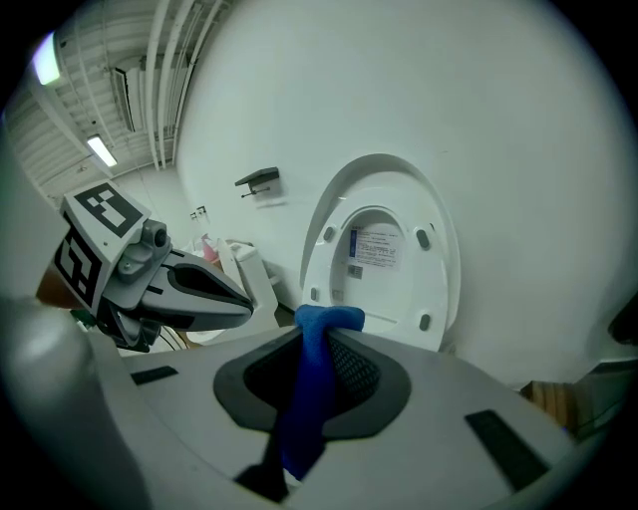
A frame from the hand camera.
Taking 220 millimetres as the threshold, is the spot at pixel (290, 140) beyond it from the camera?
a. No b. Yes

b

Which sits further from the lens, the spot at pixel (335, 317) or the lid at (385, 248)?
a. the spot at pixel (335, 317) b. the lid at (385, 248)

b

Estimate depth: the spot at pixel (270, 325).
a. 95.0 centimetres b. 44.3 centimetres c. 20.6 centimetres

a

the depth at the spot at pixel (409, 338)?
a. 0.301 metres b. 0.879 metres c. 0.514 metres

a

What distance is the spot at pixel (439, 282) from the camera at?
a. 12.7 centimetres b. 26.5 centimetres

b

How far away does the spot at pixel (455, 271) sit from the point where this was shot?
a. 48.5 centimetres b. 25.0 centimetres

b

